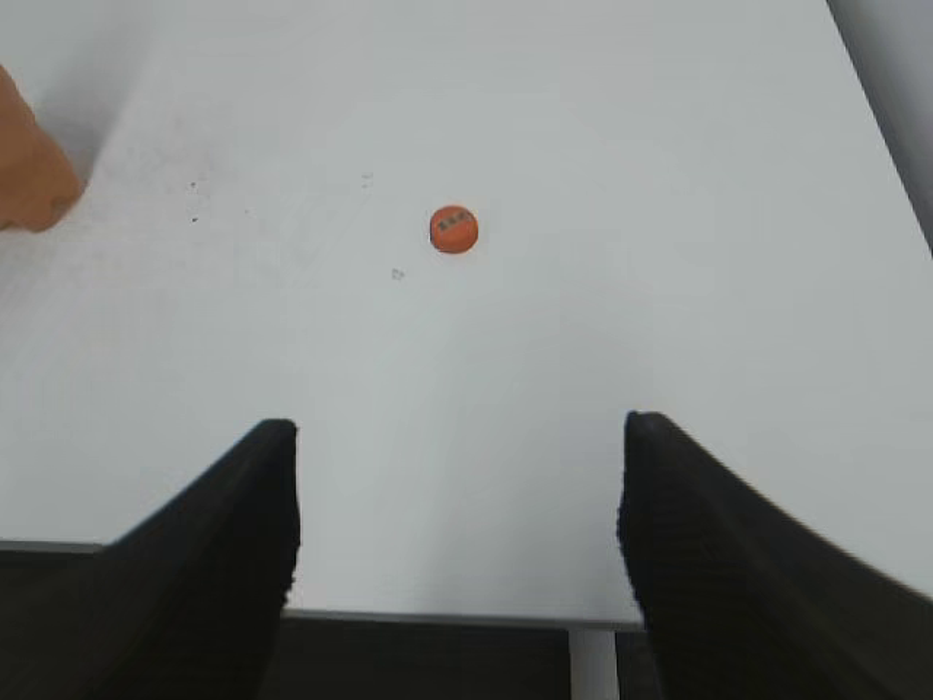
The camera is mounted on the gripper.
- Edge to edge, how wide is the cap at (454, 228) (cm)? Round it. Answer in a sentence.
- The width across the cap at (454, 228) works out to 3 centimeters.
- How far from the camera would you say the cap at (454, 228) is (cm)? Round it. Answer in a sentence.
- The distance between the lens and the cap at (454, 228) is 41 centimeters.
